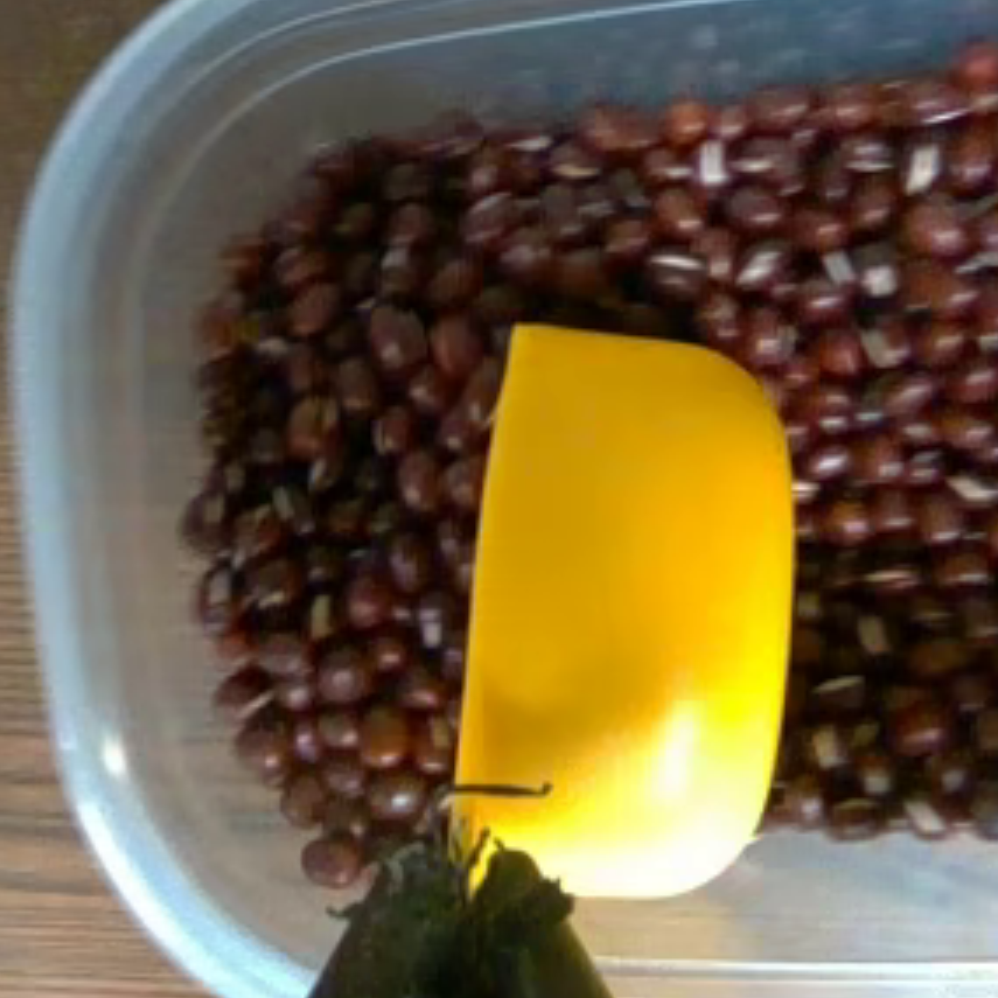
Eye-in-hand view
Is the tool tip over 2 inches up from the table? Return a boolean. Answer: true
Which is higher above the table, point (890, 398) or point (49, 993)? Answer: point (890, 398)
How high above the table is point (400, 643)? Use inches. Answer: roughly 2.0 inches
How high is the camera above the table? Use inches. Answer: roughly 7.3 inches
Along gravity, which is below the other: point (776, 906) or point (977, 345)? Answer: point (776, 906)
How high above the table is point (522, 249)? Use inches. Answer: roughly 1.7 inches
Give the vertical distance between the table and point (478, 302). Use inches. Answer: roughly 1.8 inches
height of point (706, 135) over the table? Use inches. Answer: roughly 1.7 inches
